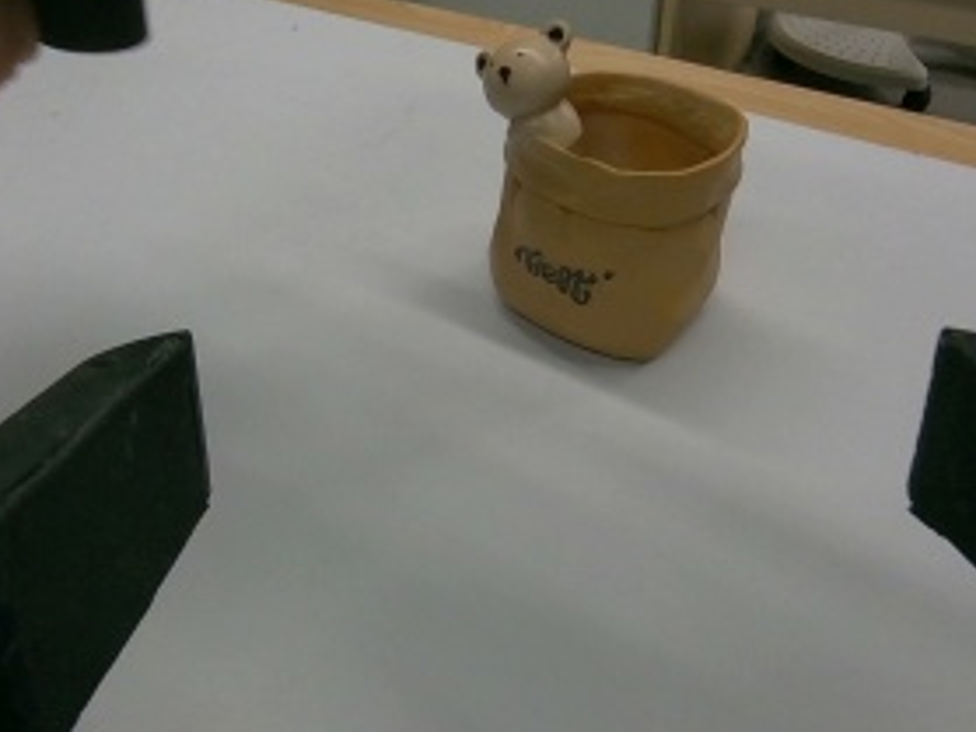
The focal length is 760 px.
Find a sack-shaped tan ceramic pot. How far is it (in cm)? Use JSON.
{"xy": [620, 215], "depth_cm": 23.1}
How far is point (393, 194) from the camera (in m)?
0.36
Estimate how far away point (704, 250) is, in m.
0.25
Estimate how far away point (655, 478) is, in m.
0.23
